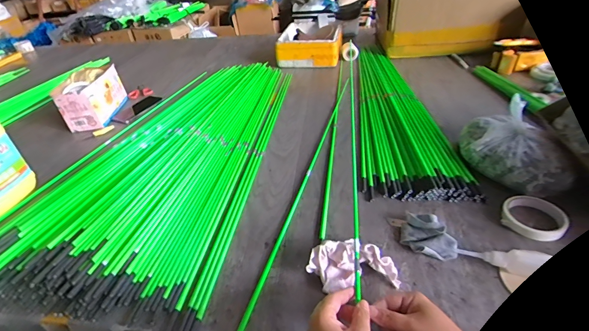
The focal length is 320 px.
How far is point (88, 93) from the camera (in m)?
0.96
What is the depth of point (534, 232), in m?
0.52
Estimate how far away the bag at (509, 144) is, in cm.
62.1
